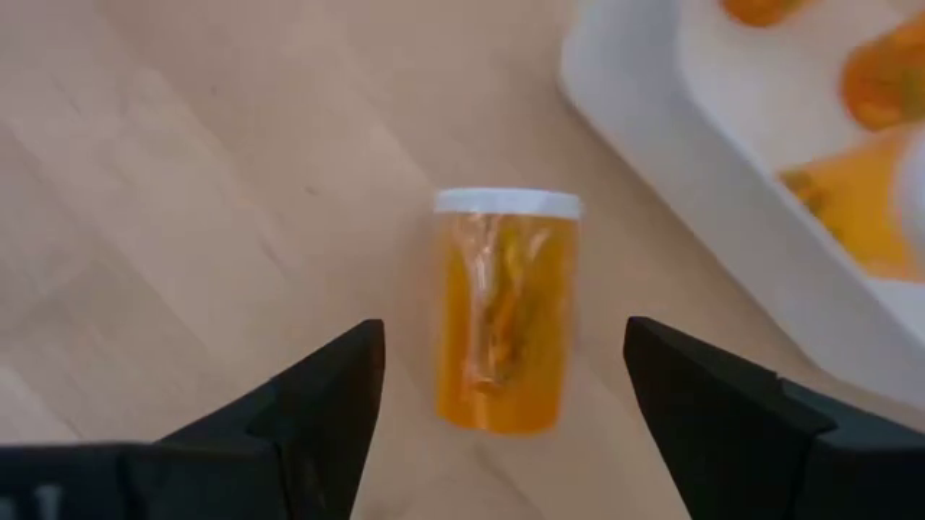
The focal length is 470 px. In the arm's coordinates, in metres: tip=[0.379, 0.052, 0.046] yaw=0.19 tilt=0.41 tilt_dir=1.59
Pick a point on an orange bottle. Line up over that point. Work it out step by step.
Orange bottle: pixel (505, 312)
Spot straight below the gripper: (495, 331)
Gap right in the picture ≈ 0.003 m
Gap up in the picture ≈ 0.006 m
Picture right, in the arm's axes = (cos(yaw), sin(yaw)) = (cos(0.19), sin(0.19)) = (0.982, 0.189)
Picture up, in the arm's axes = (-sin(yaw), cos(yaw)) = (-0.189, 0.982)
Move = gap right * picture right + gap up * picture up = 0.003 * (0.982, 0.189) + 0.006 * (-0.189, 0.982) = (0.002, 0.006) m
Target = tip + move = (0.379, 0.052) + (0.002, 0.006) = (0.381, 0.058) m
Distance to move = sqrt(0.002^2 + 0.006^2) = 0.006 m
Already lined up (within 0.02 m)? 0.006 < 0.02, so yes
